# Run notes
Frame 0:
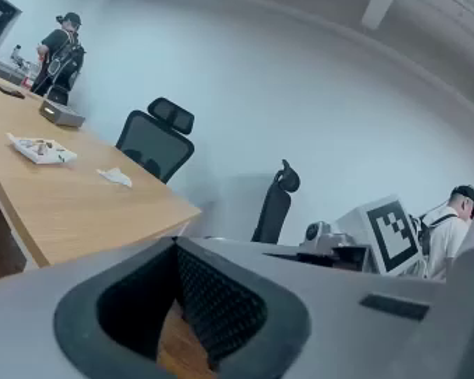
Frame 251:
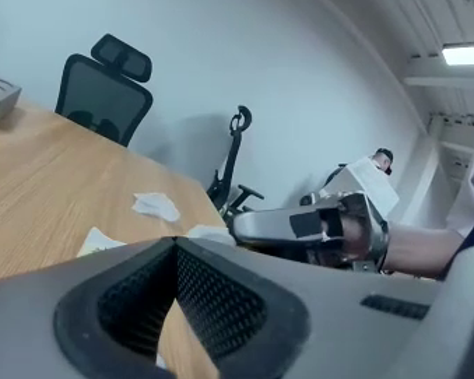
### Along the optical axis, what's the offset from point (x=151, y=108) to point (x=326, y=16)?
28 cm

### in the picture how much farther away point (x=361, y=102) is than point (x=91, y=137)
163 cm

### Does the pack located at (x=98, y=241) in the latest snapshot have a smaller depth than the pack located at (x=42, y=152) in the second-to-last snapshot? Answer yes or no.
Yes

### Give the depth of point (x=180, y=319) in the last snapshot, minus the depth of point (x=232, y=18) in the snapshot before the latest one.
-151 cm

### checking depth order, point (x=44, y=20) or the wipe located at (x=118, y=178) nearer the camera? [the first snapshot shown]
The wipe located at (x=118, y=178)

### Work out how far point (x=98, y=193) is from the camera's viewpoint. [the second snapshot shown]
37 cm

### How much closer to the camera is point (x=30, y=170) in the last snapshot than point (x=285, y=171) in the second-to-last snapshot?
120 cm

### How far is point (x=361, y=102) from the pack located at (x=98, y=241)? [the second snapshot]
276 cm

